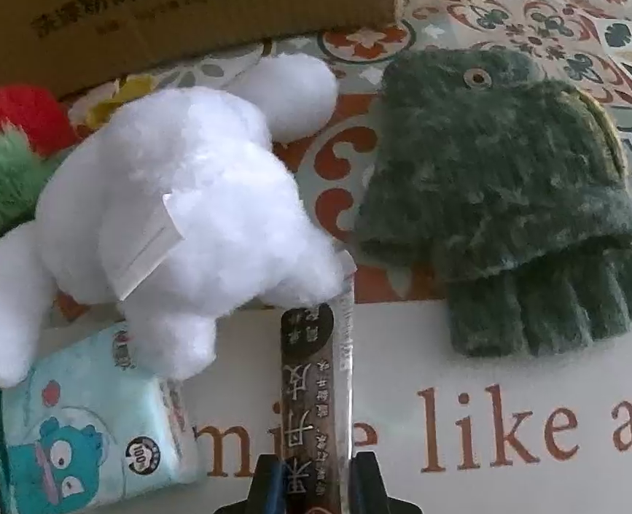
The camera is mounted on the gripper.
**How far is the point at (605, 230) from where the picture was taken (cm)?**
10.6 cm

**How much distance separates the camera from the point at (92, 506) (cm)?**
10.2 cm

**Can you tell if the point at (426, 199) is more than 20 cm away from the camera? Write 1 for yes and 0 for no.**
0

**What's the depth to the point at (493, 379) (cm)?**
13.0 cm

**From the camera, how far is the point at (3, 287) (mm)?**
111 mm

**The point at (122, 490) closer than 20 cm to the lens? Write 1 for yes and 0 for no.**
1

